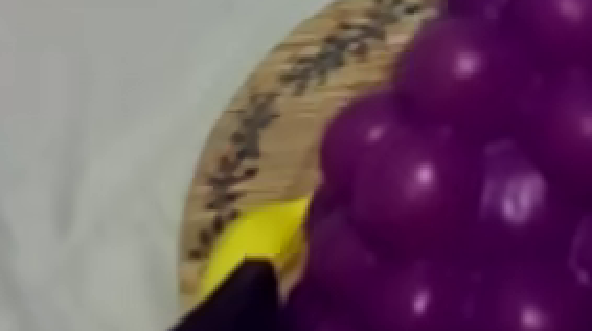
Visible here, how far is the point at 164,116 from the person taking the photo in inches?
18.36

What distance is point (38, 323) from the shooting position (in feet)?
1.491

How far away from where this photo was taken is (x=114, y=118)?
474mm

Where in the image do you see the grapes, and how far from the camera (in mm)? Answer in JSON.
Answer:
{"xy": [519, 202], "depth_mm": 111}

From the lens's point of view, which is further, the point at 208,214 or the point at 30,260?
the point at 30,260

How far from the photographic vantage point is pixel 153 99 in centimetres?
47.1

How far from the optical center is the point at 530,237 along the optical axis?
0.111 m

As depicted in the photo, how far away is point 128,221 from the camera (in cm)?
45.6

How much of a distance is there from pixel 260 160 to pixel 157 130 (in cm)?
7.1

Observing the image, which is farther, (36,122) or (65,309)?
(36,122)

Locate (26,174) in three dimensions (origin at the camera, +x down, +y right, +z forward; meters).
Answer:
(0.007, -0.167, 0.481)

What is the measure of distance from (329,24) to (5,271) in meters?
0.244

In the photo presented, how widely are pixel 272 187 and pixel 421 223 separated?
319 millimetres

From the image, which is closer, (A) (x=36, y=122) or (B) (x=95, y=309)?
(B) (x=95, y=309)

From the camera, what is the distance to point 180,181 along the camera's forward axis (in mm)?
453

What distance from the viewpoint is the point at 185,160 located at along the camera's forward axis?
17.96 inches

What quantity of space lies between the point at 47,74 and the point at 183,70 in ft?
0.313

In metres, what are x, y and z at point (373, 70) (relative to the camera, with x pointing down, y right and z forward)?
(-0.051, 0.041, 0.430)
